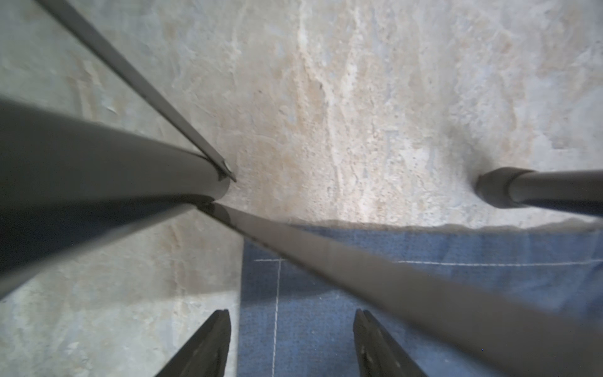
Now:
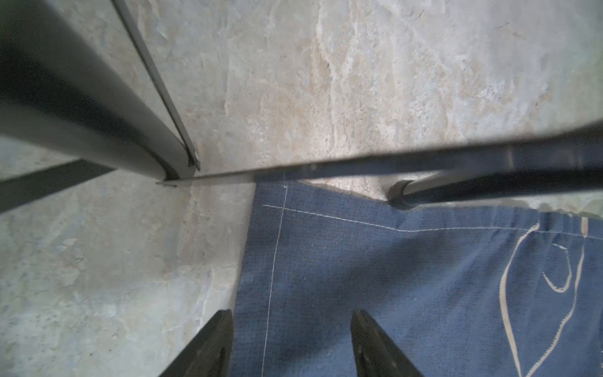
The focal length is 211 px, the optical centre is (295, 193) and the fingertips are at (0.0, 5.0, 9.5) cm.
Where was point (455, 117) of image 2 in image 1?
[530, 109]
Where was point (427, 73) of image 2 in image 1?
[479, 53]
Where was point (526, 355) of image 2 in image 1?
out of view
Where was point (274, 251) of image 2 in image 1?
[274, 309]
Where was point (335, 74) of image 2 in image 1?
[332, 97]
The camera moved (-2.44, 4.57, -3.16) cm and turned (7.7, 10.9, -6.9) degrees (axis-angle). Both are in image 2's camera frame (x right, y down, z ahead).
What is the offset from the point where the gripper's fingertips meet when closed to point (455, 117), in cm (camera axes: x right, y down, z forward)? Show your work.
Same point in image 1: (530, 109)
Lens distortion: small
With the camera's turn undone = (530, 109) rotated by (-7.7, -10.9, 6.9) degrees = (455, 172)
Parallax in y = 172 - 117 = 55 px
Pixels from centre = 172 - 193 = -21 px
Depth = (focal length * move down - pixels from centre * move ahead) / parallax = (211 * 4.57 - (-21) * (-3.16)) / 55 = (964.27 - 66.36) / 55 = 897.91 / 55 = 16.3 cm
Right of the camera: about 12.4 cm
Down from the camera: about -5.5 cm
From the fingertips = (right, down, depth) - fingertips = (12.4, -5.5, 16.3) - (0.0, 5.0, 9.5) = (12.4, -10.5, 6.8) cm
Would the fingertips close on that exact spot? no
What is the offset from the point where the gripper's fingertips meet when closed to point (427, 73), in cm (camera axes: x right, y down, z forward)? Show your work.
Same point in image 1: (479, 53)
Lens distortion: small
With the camera's turn undone = (479, 53) rotated by (-7.7, -10.9, 6.9) degrees = (420, 121)
Parallax in y = 121 - 73 = 48 px
Pixels from centre = 121 - 193 = -72 px
Depth = (focal length * move down - pixels from centre * move ahead) / parallax = (211 * 4.57 - (-72) * (-3.16)) / 48 = (964.27 - 227.52) / 48 = 736.75 / 48 = 15.3 cm
Right of the camera: about 9.6 cm
Down from the camera: about -8.1 cm
From the fingertips = (right, down, depth) - fingertips = (9.6, -8.1, 15.3) - (0.0, 5.0, 9.5) = (9.6, -13.1, 5.8) cm
Would the fingertips close on that exact spot? no
